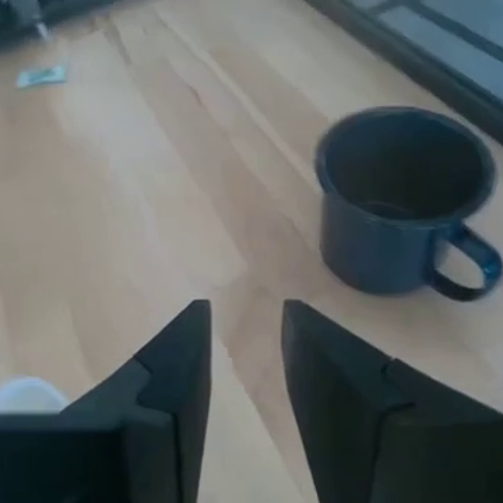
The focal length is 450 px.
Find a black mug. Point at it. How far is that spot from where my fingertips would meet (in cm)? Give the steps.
Where the fingertips would meet: pixel (251, 329), depth ≈ 10.9 cm
Black mug: pixel (408, 196), depth ≈ 33.7 cm
Forward = object depth - fingertip depth = 33.7 - 10.9 = 22.8 cm
Right of the fingertips ≈ 14.0 cm
Down from the fingertips ≈ -6.0 cm
Straight-line distance = sqrt(forward^2 + right^2 + down^2) = sqrt(22.8^2 + 14.0^2 + (-6.0)^2) = 27.4 cm
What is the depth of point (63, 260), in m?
0.377
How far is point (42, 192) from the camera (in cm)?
42.8
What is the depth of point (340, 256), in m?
0.313
